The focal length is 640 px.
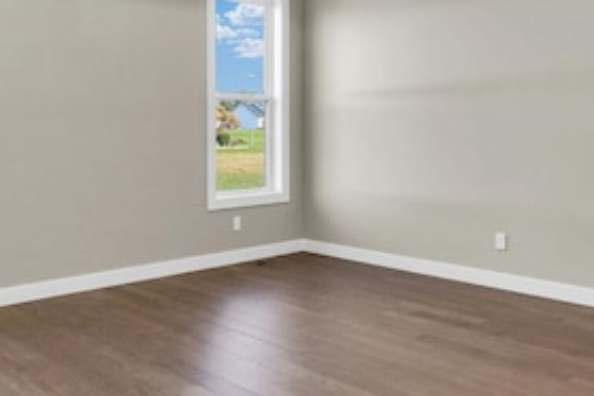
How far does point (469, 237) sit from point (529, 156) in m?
0.80

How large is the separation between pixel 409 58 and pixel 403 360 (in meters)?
2.81

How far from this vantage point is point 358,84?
19.3 ft

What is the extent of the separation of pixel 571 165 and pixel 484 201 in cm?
71

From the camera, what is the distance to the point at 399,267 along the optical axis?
5.72m

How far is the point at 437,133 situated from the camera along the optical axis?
5364mm

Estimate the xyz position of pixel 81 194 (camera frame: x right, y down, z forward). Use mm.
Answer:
(-1604, -32, 4709)

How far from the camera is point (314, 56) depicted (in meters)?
6.21

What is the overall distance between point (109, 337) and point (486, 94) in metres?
3.26

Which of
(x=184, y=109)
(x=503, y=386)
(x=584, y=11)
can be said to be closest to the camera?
(x=503, y=386)

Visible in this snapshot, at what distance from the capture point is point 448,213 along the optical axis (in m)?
5.36

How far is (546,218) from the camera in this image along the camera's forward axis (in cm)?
483

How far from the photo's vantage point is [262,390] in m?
3.13

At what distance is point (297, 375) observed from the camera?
332 cm

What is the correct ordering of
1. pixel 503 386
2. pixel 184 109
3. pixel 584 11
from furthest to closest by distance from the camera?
pixel 184 109 > pixel 584 11 > pixel 503 386

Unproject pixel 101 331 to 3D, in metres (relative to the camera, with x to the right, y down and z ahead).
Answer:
(-1.18, 0.78, 3.90)

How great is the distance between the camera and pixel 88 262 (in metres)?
4.81

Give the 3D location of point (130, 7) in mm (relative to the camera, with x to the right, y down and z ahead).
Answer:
(-1311, -1504, 4839)

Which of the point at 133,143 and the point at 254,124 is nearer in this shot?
the point at 133,143

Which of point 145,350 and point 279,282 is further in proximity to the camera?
point 279,282

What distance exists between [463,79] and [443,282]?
160 cm

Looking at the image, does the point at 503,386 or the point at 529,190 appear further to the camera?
the point at 529,190

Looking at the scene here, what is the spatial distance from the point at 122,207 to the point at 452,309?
8.23ft
